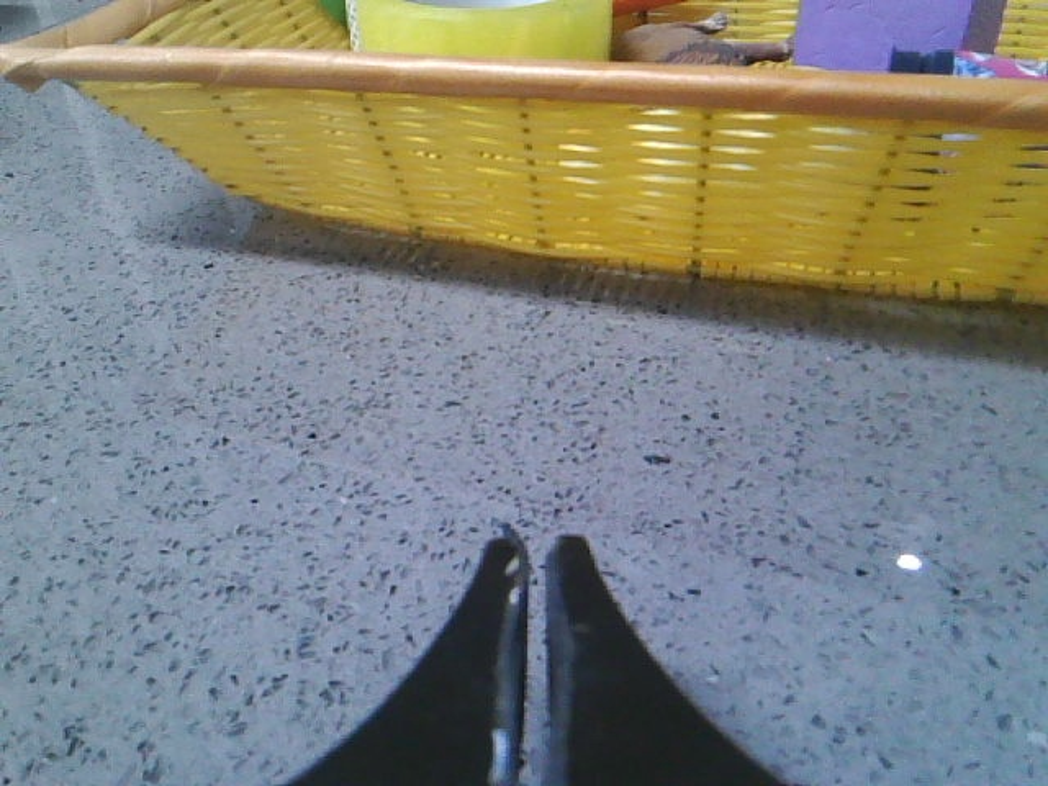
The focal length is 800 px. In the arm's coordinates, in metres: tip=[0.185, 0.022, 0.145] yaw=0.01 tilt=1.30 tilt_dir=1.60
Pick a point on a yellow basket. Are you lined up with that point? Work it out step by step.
Yellow basket: pixel (541, 164)
Going straight down, the gripper lands at: (547, 737)
Offset right in the image ≈ 0.005 m
Offset up in the image ≈ 0.132 m
Image right, in the arm's axes = (cos(yaw), sin(yaw)) = (cos(0.01), sin(0.01)) = (1.000, 0.010)
Image up, in the arm's axes = (-sin(yaw), cos(yaw)) = (-0.010, 1.000)
Move = offset right · image right + offset up · image up = 0.005 · (1.000, 0.010) + 0.132 · (-0.010, 1.000) = (0.004, 0.132) m
New position = tip + move = (0.185, 0.022) + (0.004, 0.132) = (0.189, 0.154) m
Distance to move = √(0.004² + 0.132²) = 0.132 m
Lined up (within 0.02 m)? 0.132 ≥ 0.02, so no
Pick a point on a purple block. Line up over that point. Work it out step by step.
Purple block: pixel (883, 28)
Going straight down, the gripper lands at: (547, 737)
Offset right in the image ≈ 0.134 m
Offset up in the image ≈ 0.238 m
Image right, in the arm's axes = (cos(yaw), sin(yaw)) = (cos(0.01), sin(0.01)) = (1.000, 0.010)
Image up, in the arm's axes = (-sin(yaw), cos(yaw)) = (-0.010, 1.000)
Move = offset right · image right + offset up · image up = 0.134 · (1.000, 0.010) + 0.238 · (-0.010, 1.000) = (0.132, 0.239) m
New position = tip + move = (0.185, 0.022) + (0.132, 0.239) = (0.317, 0.261) m
Distance to move = √(0.132² + 0.239²) = 0.273 m
Lined up to begin with (within 0.02 m)? 0.273 ≥ 0.02, so no
